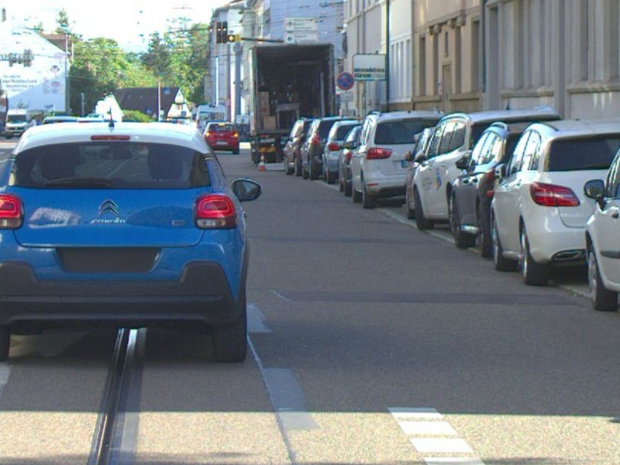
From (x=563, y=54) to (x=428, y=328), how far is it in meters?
35.2

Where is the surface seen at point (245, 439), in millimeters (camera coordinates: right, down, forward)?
(-301, 954, 12401)

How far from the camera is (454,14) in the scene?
7499 centimetres

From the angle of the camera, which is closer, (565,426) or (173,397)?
(565,426)

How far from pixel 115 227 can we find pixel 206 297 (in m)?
0.67

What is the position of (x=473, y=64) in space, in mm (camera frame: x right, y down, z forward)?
(4428, -4523, 72155)

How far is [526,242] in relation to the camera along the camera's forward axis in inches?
1092

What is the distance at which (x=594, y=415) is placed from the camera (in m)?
13.5

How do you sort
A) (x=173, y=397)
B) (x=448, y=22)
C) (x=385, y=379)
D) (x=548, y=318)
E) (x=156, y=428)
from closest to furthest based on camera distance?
(x=156, y=428) < (x=173, y=397) < (x=385, y=379) < (x=548, y=318) < (x=448, y=22)

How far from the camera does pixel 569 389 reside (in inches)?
582

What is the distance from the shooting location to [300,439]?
40.6 ft

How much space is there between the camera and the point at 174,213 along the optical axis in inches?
609

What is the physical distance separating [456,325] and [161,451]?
24.2 feet

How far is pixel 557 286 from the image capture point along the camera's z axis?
24.3 m

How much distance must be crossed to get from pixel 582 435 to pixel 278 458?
5.76 feet

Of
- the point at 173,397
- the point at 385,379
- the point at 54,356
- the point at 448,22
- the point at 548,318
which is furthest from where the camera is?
the point at 448,22

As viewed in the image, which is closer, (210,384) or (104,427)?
(104,427)

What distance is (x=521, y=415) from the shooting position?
13.4 meters

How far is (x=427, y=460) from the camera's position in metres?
11.6

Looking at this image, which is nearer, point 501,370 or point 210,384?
point 210,384

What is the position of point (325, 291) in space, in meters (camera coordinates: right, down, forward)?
(0.13, 0.50, 22.85)

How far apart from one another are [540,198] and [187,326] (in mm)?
9476

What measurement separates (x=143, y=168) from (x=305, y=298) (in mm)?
6317
